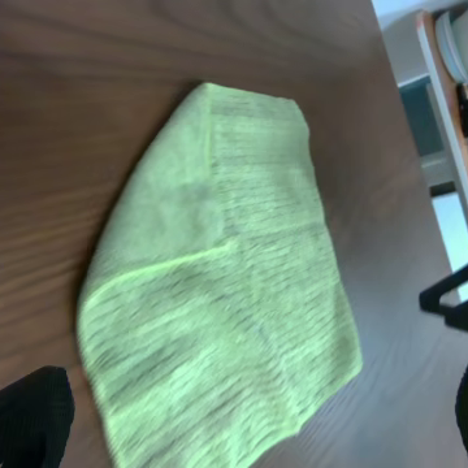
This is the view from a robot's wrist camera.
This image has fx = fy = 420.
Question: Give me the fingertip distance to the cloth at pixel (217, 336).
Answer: roughly 230 millimetres

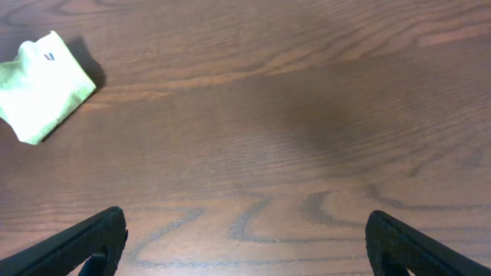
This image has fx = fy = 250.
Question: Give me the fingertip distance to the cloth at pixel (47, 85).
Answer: roughly 419 millimetres

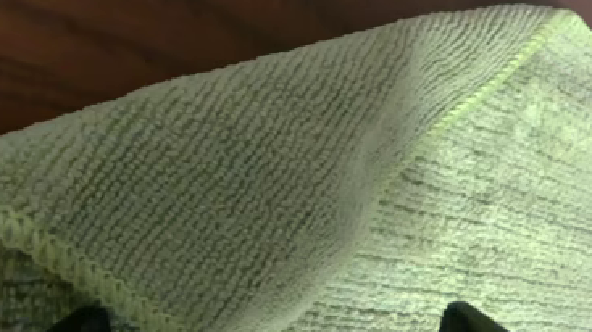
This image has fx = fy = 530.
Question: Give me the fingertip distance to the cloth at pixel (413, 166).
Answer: roughly 71 millimetres

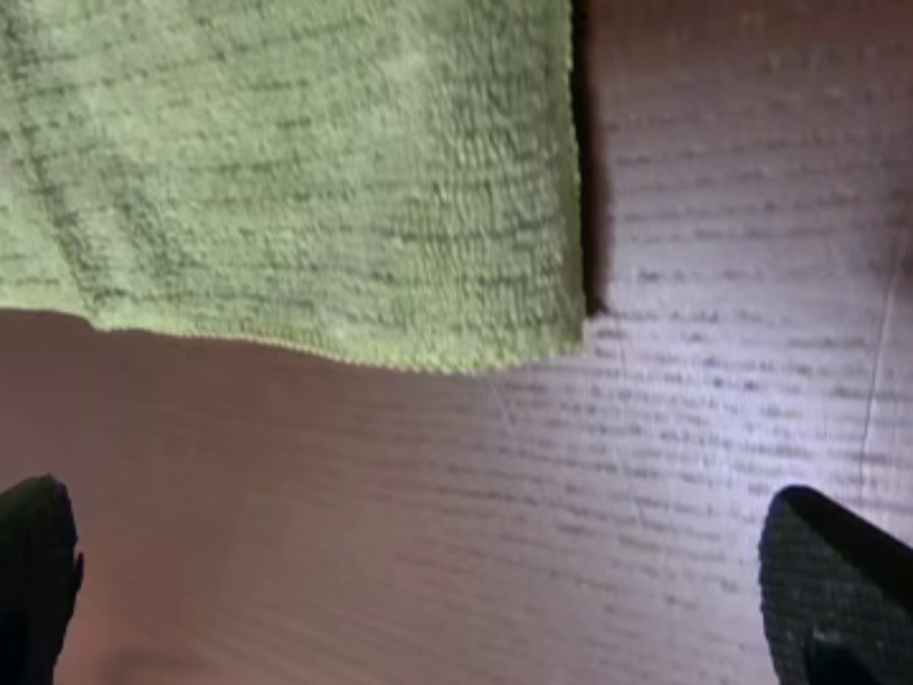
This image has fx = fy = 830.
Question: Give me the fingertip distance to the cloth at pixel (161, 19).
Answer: roughly 122 millimetres

